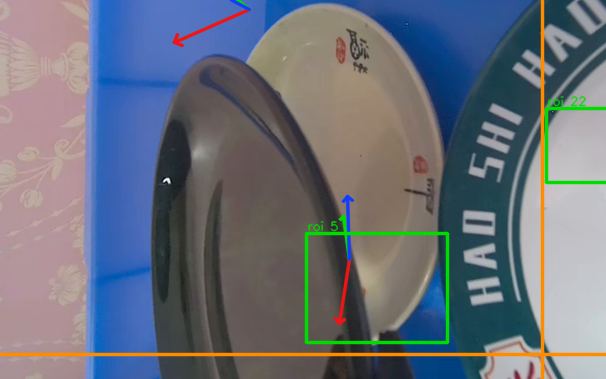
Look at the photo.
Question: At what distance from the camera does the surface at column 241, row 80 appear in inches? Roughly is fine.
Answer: around 5 inches

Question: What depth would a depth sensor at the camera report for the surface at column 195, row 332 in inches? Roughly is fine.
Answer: around 7 inches

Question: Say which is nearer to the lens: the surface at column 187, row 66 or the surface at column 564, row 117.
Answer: the surface at column 564, row 117

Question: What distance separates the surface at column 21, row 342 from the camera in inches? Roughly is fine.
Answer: around 25 inches

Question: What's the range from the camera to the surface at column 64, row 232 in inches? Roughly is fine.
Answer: around 25 inches

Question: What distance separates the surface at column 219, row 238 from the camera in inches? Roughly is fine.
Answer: around 6 inches

